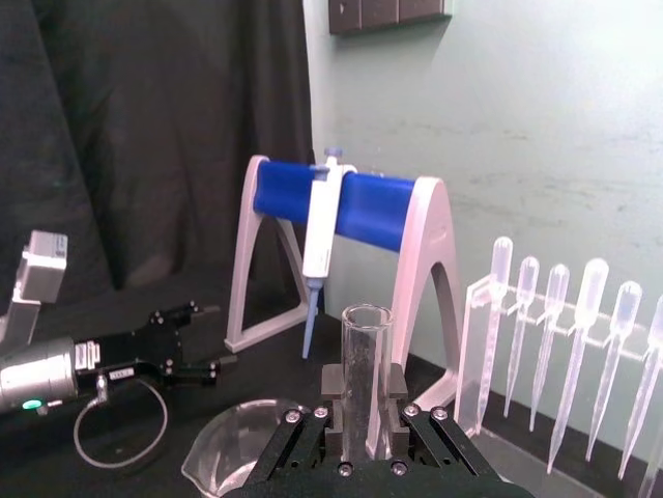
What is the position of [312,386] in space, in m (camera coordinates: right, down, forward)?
(-0.024, 0.180, 0.537)

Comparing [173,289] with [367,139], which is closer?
[173,289]

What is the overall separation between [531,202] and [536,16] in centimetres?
28.8

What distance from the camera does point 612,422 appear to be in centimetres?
70.1

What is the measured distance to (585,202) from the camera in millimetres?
639

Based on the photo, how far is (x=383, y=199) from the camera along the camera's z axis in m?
0.405

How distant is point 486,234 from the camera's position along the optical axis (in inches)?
30.38

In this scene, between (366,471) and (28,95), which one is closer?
(366,471)

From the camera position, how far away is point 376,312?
144mm

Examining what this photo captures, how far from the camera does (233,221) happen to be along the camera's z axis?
934 millimetres

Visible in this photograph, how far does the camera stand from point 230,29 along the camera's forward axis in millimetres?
804

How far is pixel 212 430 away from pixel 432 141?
2.175ft

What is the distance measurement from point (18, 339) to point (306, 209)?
0.301 m

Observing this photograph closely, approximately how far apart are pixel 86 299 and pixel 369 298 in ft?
2.060

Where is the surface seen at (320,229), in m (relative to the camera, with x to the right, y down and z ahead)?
(-0.011, -0.021, 0.428)

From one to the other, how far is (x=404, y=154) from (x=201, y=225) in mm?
464

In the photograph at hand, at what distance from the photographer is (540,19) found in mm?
611

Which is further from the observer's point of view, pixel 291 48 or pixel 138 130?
pixel 291 48

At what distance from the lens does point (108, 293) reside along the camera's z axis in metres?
0.797

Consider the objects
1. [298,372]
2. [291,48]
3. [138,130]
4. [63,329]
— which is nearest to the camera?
[298,372]

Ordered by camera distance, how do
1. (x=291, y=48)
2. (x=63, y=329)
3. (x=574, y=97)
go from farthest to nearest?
(x=291, y=48) > (x=63, y=329) > (x=574, y=97)

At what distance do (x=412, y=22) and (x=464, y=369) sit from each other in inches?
24.62

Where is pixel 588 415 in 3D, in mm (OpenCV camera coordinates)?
(479, 308, 750)
